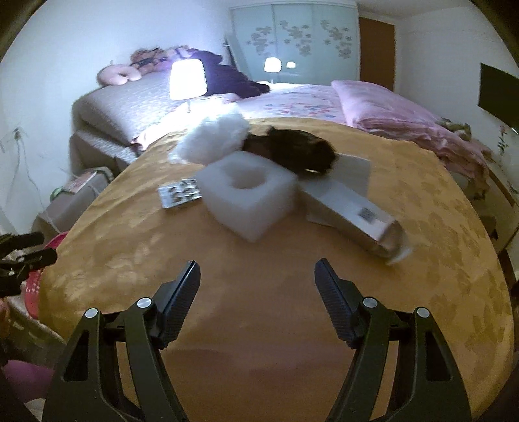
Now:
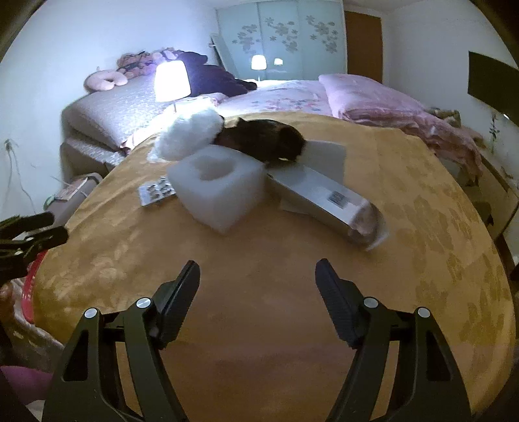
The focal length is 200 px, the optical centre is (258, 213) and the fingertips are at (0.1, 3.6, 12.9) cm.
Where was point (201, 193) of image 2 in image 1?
[235, 202]
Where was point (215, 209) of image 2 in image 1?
[249, 219]
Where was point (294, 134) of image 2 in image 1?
[328, 148]
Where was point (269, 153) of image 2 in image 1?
[301, 164]
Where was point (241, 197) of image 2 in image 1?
[274, 208]
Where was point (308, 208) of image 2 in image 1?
[336, 221]
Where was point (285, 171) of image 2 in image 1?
[316, 184]
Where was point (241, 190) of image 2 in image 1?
[274, 201]
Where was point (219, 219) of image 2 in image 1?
[251, 229]
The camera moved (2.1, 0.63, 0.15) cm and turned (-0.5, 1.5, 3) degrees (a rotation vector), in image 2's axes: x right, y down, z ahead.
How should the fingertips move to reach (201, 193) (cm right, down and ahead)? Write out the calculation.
Same point in image 1: (235, 202)
Lens distortion: small
Corrected for the turn = (235, 202) rotated by (0.5, -1.5, -3) degrees = (229, 202)
Disparity in x = 229 - 201 = 28 px
Pixels from centre = 229 - 258 = -29 px
Depth = (focal length · move right - pixels from centre · move ahead) / disparity = (200 · 2.1 - (-29) · 0.15) / 28 = (420 - (-4.35)) / 28 = 424.35 / 28 = 15.2 cm
Right of the camera = (x - centre x) · depth / focal length = (201 - 258) · 15.2 / 200 = -4.3 cm
Down from the camera = (y - centre y) · depth / focal length = (193 - 213) · 15.2 / 200 = -1.5 cm
Offset = (right, down, depth) - fingertips = (-4.3, -1.5, 15.2) - (0.1, 3.6, 12.9) = (-4.4, -5.1, 2.3) cm
Would closing now pinch that exact spot? no
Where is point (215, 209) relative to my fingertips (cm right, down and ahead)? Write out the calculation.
Same point in image 1: (249, 219)
Lens distortion: small
Corrected for the turn = (249, 219) rotated by (0.5, -1.5, -3) degrees = (244, 218)
Disparity in x = 244 - 215 = 29 px
Pixels from centre = 244 - 258 = -14 px
Depth = (focal length · move right - pixels from centre · move ahead) / disparity = (200 · 2.1 - (-14) · 0.15) / 29 = (420 - (-2.1)) / 29 = 422.1 / 29 = 14.6 cm
Right of the camera = (x - centre x) · depth / focal length = (215 - 258) · 14.6 / 200 = -3.1 cm
Down from the camera = (y - centre y) · depth / focal length = (209 - 213) · 14.6 / 200 = -0.3 cm
Offset = (right, down, depth) - fingertips = (-3.1, -0.3, 14.6) - (0.1, 3.6, 12.9) = (-3.2, -3.9, 1.7) cm
Would closing now pinch that exact spot? no
